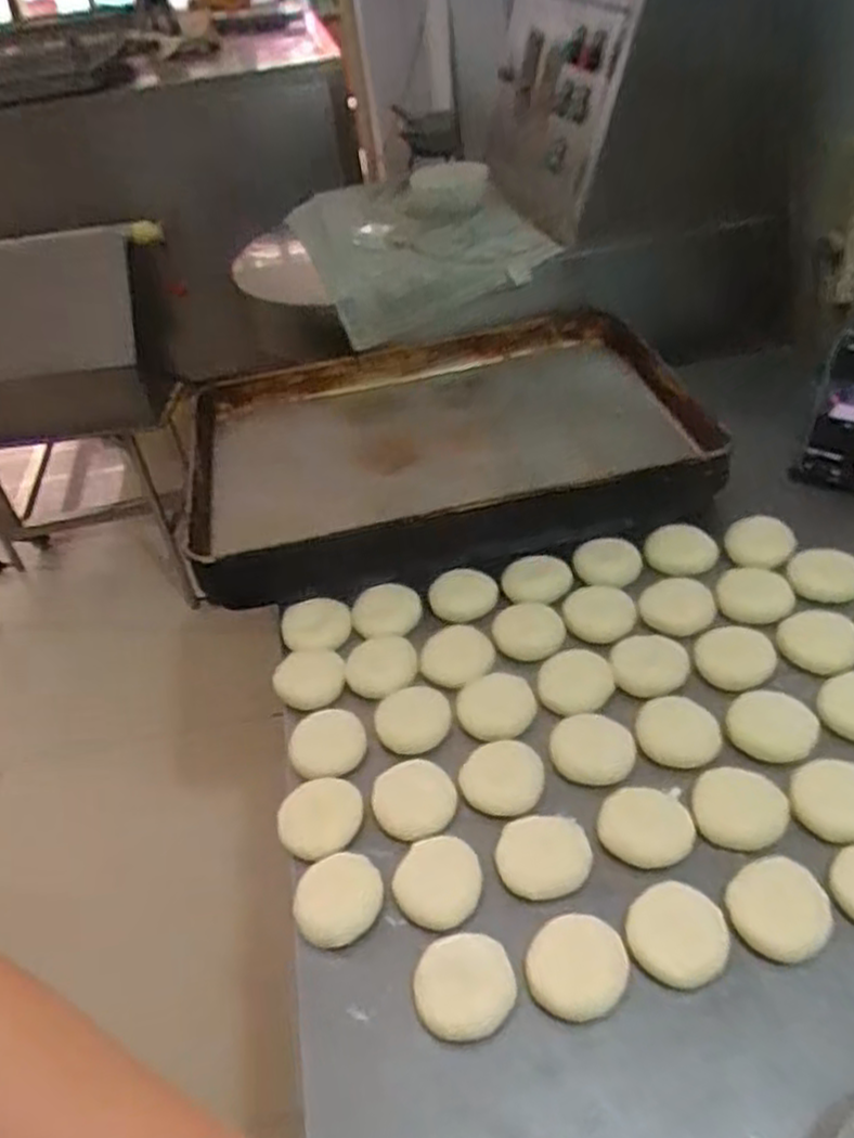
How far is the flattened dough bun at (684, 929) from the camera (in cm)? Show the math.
Edge pixels: (678, 882), (678, 990)
Real size ≈ 7.5 cm
Size in the image = 990 - 882 = 108 px
Focal length ≈ 830 px
Distance from the camera = focal length × real size / size in the image = 830 × 7.5 / 108 = 57.6 cm
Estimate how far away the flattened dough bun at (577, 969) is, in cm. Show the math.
Edge pixels: (577, 913), (577, 1024)
Real size ≈ 7.6 cm
Size in the image = 1024 - 913 = 111 px
Distance from the camera = focal length × real size / size in the image = 830 × 7.6 / 111 = 56.8 cm
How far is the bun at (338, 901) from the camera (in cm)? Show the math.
Edge pixels: (338, 852), (338, 950)
Real size ≈ 7.3 cm
Size in the image = 950 - 852 = 98 px
Distance from the camera = focal length × real size / size in the image = 830 × 7.3 / 98 = 61.8 cm
